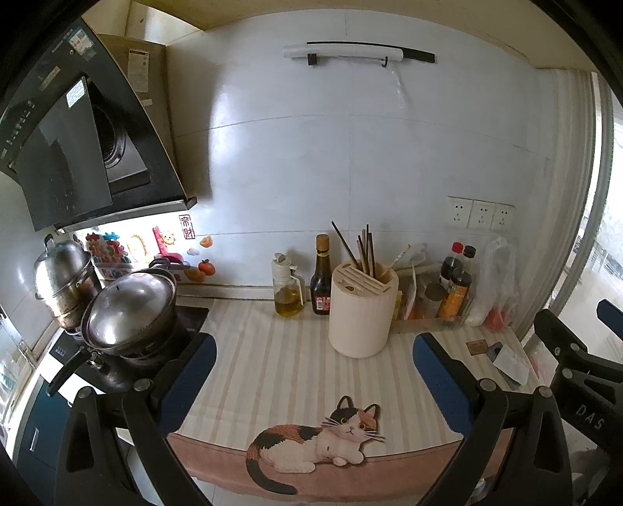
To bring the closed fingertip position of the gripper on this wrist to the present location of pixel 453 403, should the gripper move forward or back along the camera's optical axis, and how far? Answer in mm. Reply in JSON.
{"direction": "back", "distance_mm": 63}

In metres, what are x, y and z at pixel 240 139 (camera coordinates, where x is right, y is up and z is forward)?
(-0.162, 0.285, 0.464)

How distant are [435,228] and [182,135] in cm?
68.2

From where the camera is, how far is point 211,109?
419 millimetres

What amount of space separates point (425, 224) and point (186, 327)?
2.371 ft

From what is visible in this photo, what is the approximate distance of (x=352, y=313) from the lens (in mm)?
451

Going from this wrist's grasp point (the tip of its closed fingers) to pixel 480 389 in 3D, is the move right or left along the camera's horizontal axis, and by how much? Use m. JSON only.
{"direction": "right", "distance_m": 0.062}

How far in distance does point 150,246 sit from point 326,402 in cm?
69.0

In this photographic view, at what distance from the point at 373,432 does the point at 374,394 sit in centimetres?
9.1

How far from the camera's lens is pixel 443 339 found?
21.35 inches

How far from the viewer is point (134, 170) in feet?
1.33

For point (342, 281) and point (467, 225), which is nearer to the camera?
point (342, 281)

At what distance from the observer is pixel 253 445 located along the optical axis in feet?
1.15

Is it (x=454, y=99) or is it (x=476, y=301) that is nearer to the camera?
(x=454, y=99)

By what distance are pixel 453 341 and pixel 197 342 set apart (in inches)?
25.06

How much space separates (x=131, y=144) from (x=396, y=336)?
0.78 metres

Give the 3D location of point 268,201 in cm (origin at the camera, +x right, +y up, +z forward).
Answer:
(-10.5, 15.5, 55.1)

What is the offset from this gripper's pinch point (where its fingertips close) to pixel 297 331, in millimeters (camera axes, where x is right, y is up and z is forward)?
(-39, -141, 480)

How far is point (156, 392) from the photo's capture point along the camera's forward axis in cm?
6.2

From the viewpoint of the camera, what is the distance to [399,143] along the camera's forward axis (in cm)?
45.0

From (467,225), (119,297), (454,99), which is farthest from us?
(467,225)

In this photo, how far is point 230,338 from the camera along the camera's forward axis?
59.1cm

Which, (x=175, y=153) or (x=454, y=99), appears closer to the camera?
(x=454, y=99)

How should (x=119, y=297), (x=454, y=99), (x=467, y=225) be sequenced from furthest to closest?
1. (x=467, y=225)
2. (x=119, y=297)
3. (x=454, y=99)

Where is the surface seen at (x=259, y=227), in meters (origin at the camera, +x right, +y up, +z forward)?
(-0.137, 0.096, 0.593)

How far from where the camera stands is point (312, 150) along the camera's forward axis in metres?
0.48

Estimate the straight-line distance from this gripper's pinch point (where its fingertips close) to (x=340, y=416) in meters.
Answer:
0.39
